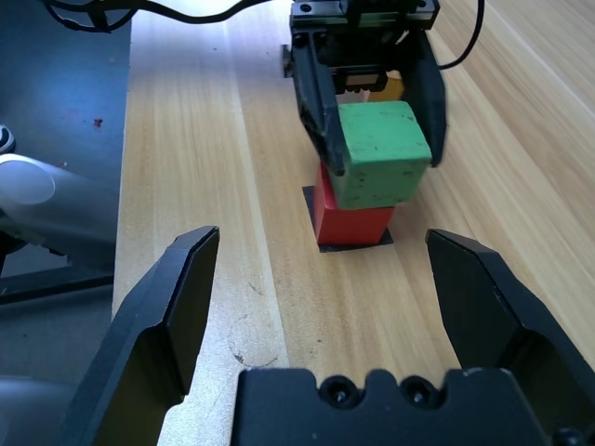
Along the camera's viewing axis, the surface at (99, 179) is 1121mm out.
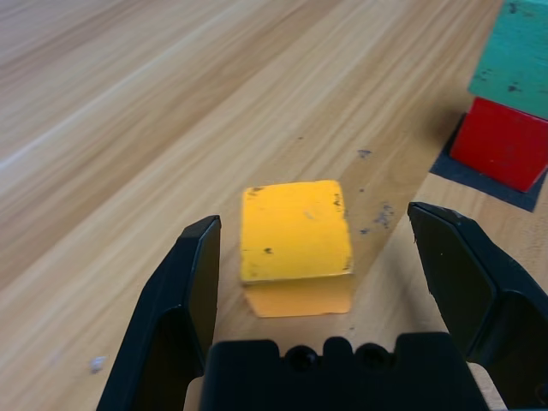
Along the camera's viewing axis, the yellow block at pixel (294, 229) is 122mm out.
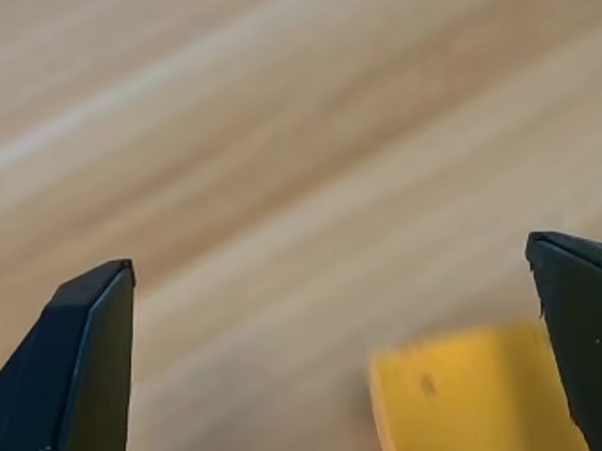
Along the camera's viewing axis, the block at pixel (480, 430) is 144mm out.
